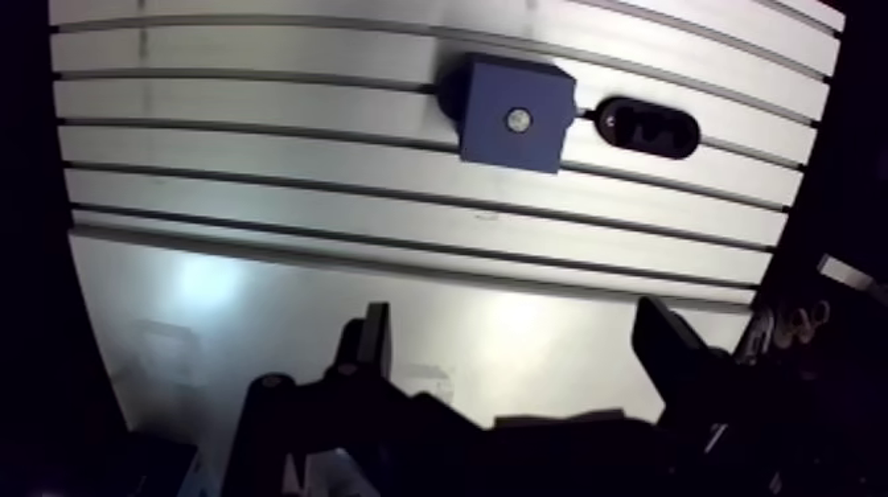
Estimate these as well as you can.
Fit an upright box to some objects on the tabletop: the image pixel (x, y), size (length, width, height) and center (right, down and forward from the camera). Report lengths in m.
- black oval plastic part: [650, 128], [0.098, 0.041, 0.032], [0.180, -0.105, 0.408] m

